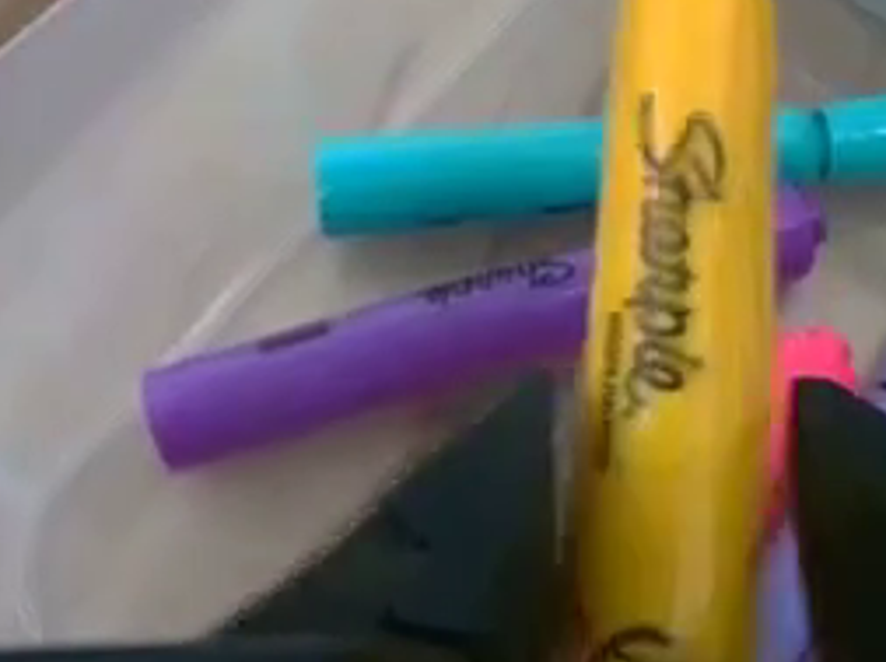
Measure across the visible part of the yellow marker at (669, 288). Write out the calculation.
Actual size ≈ 1.7 cm
Edge pixels: (594, 286), (773, 293)
Size in the image = √((773 − 594)² + (293 − 286)²) = 179 px
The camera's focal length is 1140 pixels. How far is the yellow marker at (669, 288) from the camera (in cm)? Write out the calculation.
Distance from the camera = focal length × actual size ÷ size in the image = 1140 × 1.7 ÷ 179 = 10.8 cm
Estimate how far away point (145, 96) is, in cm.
22.3
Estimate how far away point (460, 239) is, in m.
0.214
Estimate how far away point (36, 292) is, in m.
0.206
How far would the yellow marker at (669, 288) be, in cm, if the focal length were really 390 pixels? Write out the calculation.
Distance from the camera = focal length × actual size ÷ size in the image = 390 × 1.7 ÷ 179 = 3.7 cm
